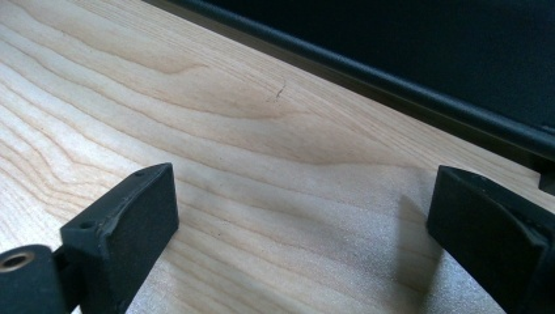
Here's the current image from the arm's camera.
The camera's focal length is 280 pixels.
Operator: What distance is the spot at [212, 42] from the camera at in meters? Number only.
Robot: 0.123
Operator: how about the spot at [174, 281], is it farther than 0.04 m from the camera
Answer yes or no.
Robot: yes
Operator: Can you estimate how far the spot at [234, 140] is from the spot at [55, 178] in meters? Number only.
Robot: 0.061
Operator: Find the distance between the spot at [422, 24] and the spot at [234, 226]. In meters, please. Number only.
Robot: 0.113
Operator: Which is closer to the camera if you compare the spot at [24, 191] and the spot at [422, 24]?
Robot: spot at [24, 191]
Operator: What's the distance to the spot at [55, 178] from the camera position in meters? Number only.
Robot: 0.094
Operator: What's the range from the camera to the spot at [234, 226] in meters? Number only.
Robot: 0.087
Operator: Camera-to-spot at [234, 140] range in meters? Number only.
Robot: 0.101
